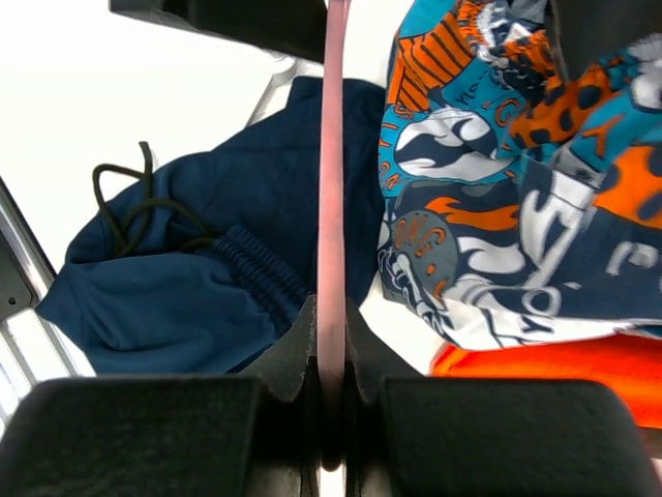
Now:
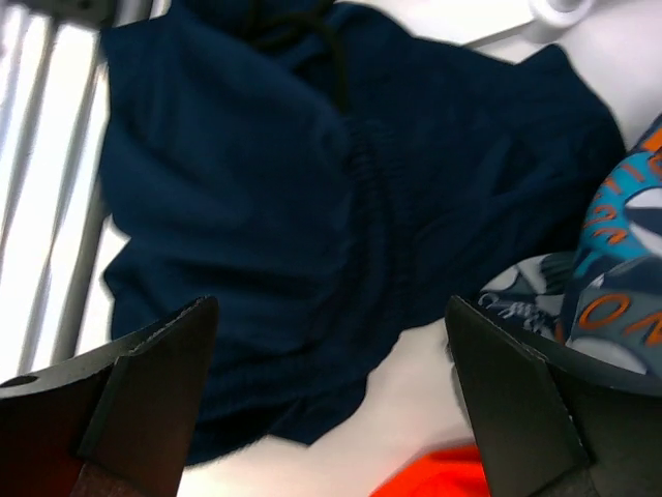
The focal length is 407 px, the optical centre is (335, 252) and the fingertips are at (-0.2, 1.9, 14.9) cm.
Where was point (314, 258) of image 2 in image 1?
[259, 336]
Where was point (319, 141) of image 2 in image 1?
[210, 280]
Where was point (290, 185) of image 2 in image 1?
[217, 310]
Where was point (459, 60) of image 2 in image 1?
[249, 138]
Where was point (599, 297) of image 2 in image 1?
[397, 226]
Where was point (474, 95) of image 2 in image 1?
[276, 148]
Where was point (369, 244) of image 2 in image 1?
[279, 304]
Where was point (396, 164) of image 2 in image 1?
[261, 245]
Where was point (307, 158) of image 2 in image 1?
[213, 293]
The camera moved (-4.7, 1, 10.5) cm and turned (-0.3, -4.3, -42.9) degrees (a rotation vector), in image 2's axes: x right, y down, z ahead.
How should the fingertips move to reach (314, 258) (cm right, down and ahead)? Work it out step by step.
Same point in image 1: (259, 336)
Lens distortion: small
Corrected for the turn = (259, 336) rotated by (0.3, 4.3, 42.9) degrees = (252, 271)
Shift in x = 252 − 314 = -62 px
Pixels from centre = 252 − 335 = -83 px
Depth = (focal length × move right − pixels from centre × move ahead) ÷ shift = (407 × (-4.7) − (-83) × 10.5) ÷ (-62) = (-1912.9 − (-871.5)) ÷ (-62) = -1041.4 ÷ (-62) = 16.8 cm
Right of the camera = (x − centre x) × depth ÷ focal length = (314 − 335) × 16.8 ÷ 407 = -0.9 cm
Down from the camera = (y − centre y) × depth ÷ focal length = (258 − 252) × 16.8 ÷ 407 = 0.2 cm
Offset = (right, down, depth) − fingertips = (-0.9, 0.2, 16.8) − (-0.2, 1.9, 14.9) = (-0.7, -1.7, 1.9) cm
Between the fingers? no
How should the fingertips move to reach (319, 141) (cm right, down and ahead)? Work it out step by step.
Same point in image 1: (210, 280)
Lens distortion: small
Corrected for the turn = (210, 280) rotated by (0.3, 4.3, 42.9) degrees = (255, 198)
Shift in x = 255 − 319 = -64 px
Pixels from centre = 255 − 335 = -80 px
Depth = (focal length × move right − pixels from centre × move ahead) ÷ shift = (407 × (-4.7) − (-80) × 10.5) ÷ (-64) = (-1912.9 − (-840)) ÷ (-64) = -1072.9 ÷ (-64) = 16.8 cm
Right of the camera = (x − centre x) × depth ÷ focal length = (319 − 335) × 16.8 ÷ 407 = -0.7 cm
Down from the camera = (y − centre y) × depth ÷ focal length = (141 − 252) × 16.8 ÷ 407 = -4.6 cm
Offset = (right, down, depth) − fingertips = (-0.7, -4.6, 16.8) − (-0.2, 1.9, 14.9) = (-0.5, -6.5, 1.9) cm
Between the fingers? no
